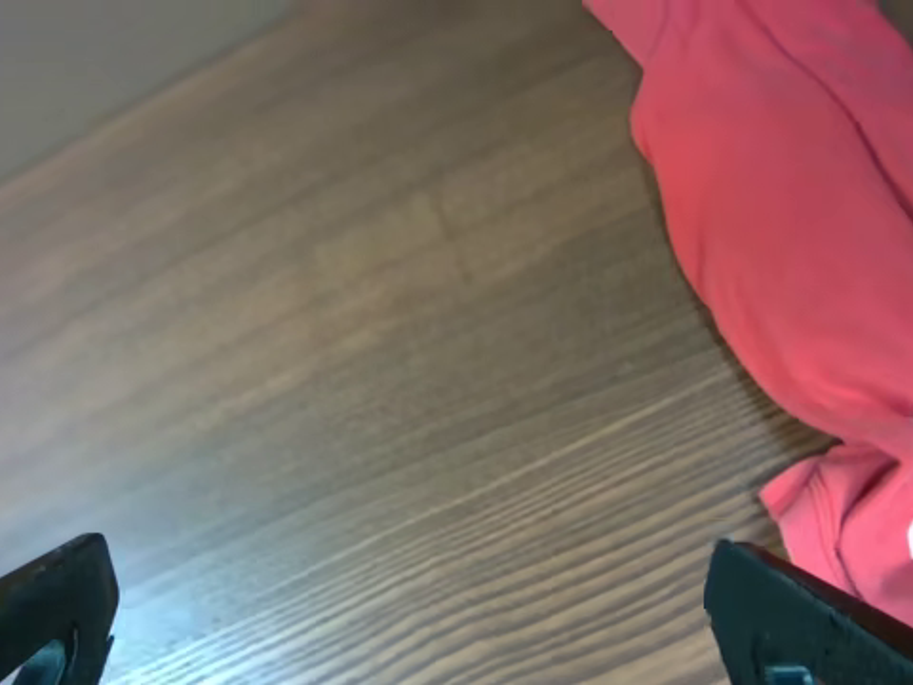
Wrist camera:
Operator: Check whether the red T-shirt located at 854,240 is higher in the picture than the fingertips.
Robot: yes
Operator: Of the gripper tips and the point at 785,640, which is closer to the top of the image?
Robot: the gripper tips
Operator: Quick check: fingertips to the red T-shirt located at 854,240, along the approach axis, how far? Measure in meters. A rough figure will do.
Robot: 0.25 meters
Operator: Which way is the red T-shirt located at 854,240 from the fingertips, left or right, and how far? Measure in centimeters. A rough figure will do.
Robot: 23 centimeters to the right
